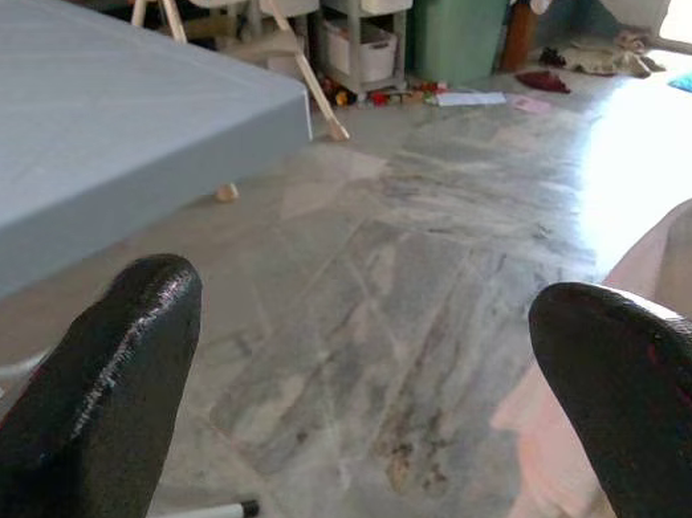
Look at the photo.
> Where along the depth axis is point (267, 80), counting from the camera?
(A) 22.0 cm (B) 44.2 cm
B
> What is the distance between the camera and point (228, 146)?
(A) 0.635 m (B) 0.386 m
B
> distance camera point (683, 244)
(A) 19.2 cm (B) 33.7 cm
B
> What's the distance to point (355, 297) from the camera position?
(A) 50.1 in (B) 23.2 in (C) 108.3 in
A
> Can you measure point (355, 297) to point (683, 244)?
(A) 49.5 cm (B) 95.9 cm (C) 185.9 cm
B
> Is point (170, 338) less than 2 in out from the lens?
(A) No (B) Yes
A
